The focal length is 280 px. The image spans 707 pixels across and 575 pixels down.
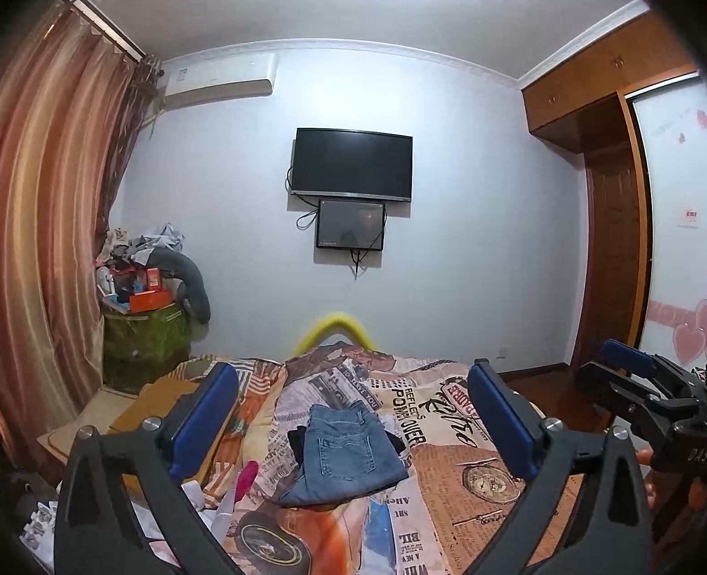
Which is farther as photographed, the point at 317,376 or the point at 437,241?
the point at 437,241

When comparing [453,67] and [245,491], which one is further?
[453,67]

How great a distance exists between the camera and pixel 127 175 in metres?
1.444

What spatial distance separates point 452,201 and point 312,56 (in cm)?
149.3

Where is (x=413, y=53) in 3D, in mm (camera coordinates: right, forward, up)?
(468, 1527, 1799)

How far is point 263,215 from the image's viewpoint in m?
1.620

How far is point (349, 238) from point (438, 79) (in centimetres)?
145.7

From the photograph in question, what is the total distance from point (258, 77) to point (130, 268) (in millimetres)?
1473

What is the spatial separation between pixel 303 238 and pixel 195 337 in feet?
3.296

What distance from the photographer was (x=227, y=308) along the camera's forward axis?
5.440 feet

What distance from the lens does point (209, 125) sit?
1499 millimetres

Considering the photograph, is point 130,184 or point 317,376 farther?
point 130,184

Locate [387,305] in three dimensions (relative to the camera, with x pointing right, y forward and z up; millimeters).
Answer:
(220, 1771, -113)

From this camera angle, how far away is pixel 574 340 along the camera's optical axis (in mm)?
1957

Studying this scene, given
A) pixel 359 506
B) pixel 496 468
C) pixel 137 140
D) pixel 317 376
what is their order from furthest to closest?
pixel 137 140
pixel 317 376
pixel 496 468
pixel 359 506

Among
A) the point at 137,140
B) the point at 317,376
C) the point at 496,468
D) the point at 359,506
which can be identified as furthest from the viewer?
the point at 137,140

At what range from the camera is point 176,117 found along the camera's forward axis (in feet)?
4.763

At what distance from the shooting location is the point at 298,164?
154.7 centimetres

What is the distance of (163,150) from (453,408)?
2.278m

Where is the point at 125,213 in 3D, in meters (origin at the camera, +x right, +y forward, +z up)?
(-1.689, 1.477, 0.550)

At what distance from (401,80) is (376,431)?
2.105m

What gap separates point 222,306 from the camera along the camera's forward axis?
1652 mm

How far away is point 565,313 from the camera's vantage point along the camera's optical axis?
197.4 cm
